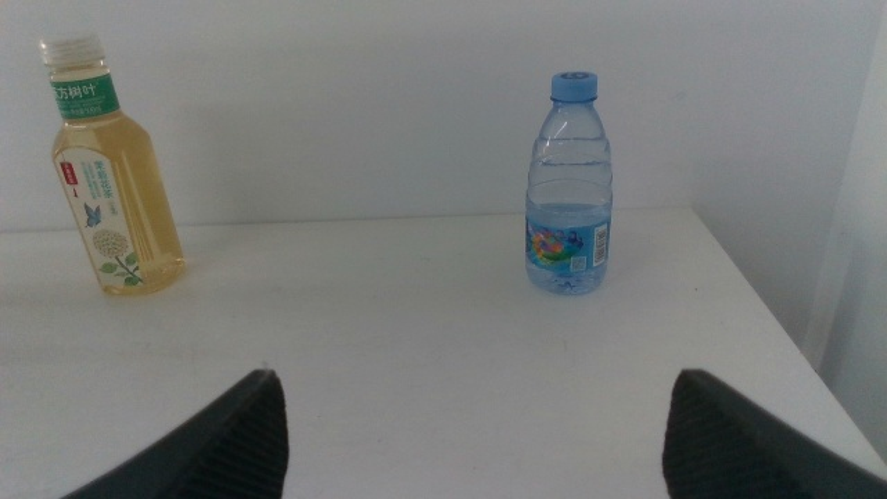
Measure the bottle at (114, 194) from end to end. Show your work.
Real size ≈ 20.5 cm
Opposite edges: (70, 38), (142, 293)
Size in the image = √((142 - 70)² + (293 - 38)²) = 265 px
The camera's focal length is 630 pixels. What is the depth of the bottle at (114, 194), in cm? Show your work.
Distance = focal length · real size / size in the image = 630 · 20.5 / 265 = 48.7 cm
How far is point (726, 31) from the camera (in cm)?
56.6
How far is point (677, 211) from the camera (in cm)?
64.4
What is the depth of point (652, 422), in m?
0.38
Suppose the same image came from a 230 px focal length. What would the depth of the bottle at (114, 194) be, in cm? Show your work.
Distance = focal length · real size / size in the image = 230 · 20.5 / 265 = 17.8 cm
